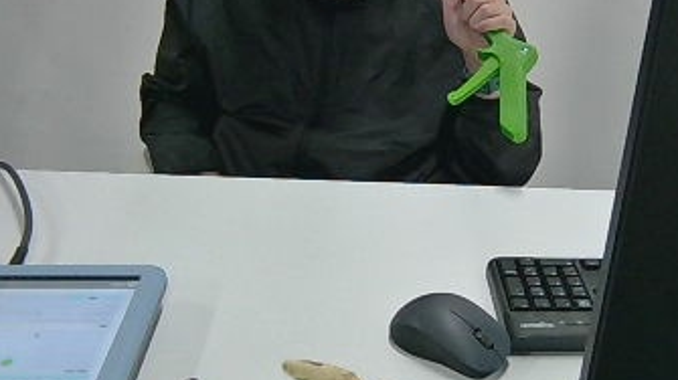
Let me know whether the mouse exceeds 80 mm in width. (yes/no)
no
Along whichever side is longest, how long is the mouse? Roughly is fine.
97 mm
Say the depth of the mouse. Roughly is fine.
771 mm
